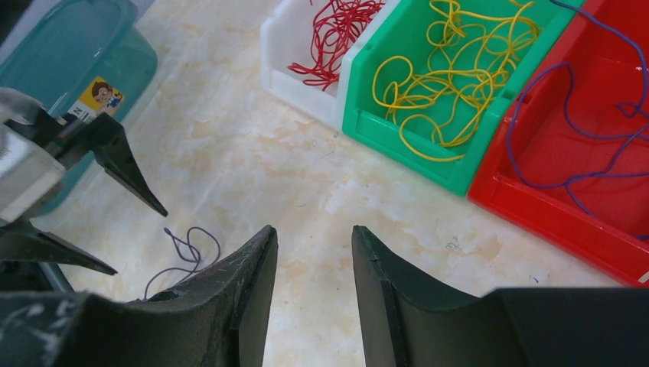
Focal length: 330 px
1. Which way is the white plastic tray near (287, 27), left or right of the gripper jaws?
left
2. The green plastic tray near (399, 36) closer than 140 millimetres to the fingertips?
no
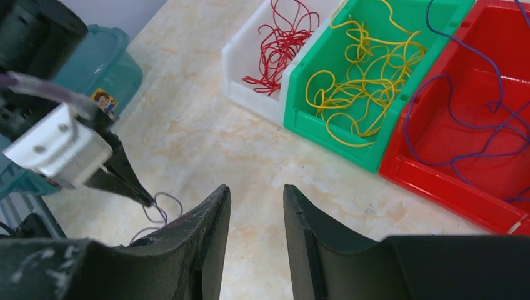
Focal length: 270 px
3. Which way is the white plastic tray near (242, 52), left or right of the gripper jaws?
left
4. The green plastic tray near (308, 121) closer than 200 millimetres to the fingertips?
yes
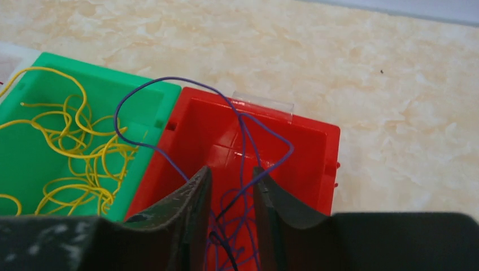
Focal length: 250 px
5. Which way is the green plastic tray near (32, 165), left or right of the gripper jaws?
left
